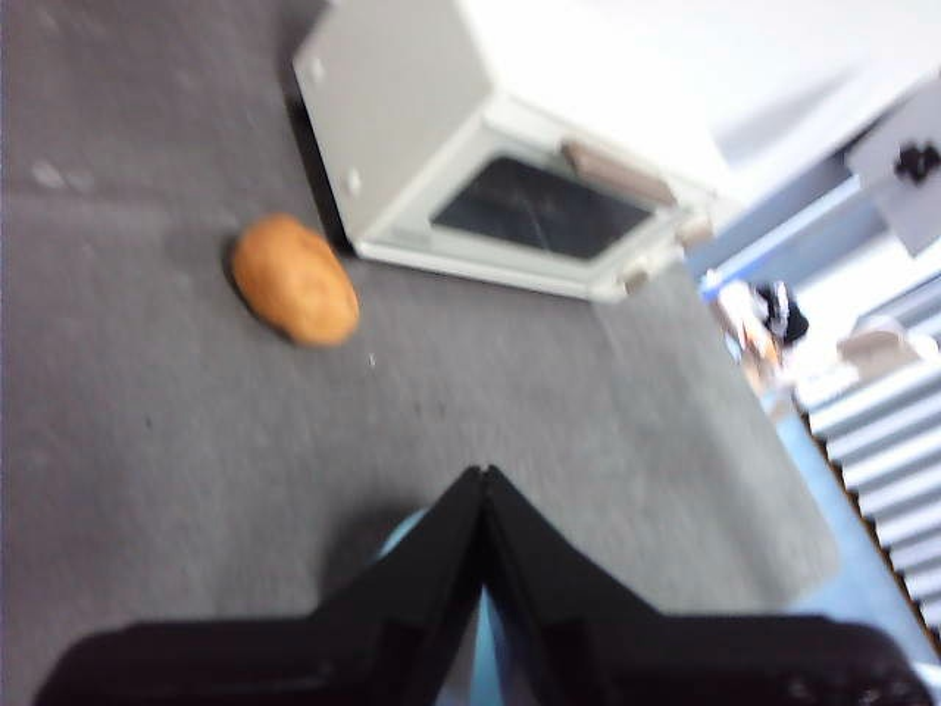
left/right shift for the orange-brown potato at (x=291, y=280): left by 121 millimetres
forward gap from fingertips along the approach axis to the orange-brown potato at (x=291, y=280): 308 millimetres
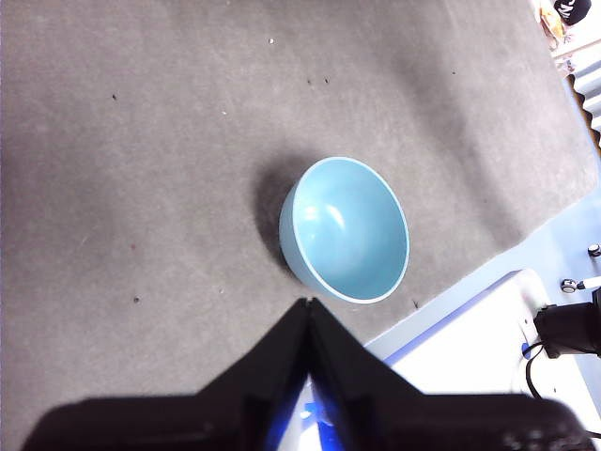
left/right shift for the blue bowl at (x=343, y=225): right by 32 millimetres
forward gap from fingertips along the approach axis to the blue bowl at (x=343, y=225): 263 millimetres
